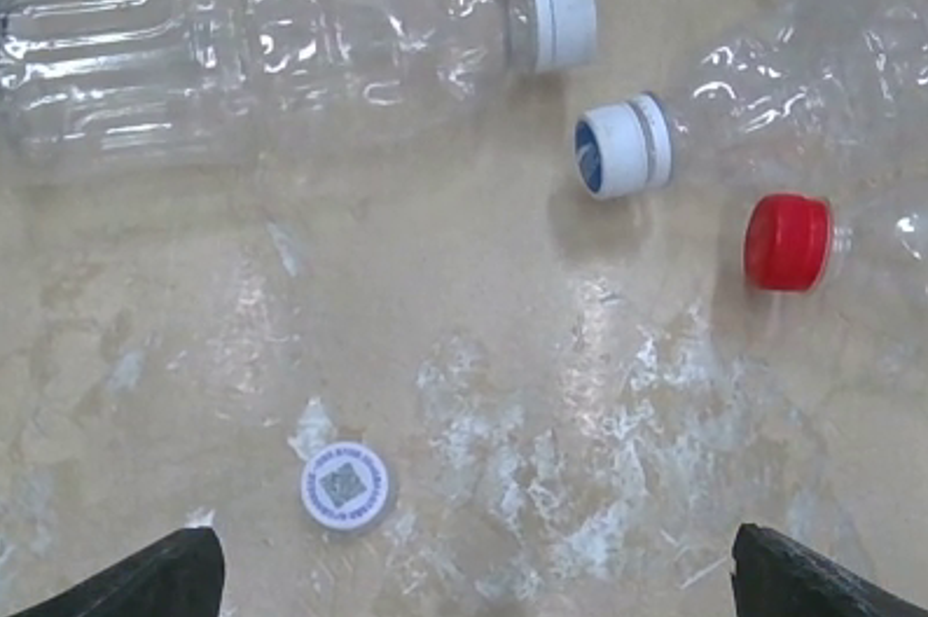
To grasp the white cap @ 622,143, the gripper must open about 3.1 cm.
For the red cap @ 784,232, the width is 2.8 cm.
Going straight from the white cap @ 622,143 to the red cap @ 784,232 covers 6.0 cm.
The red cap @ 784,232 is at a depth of 29.6 cm.
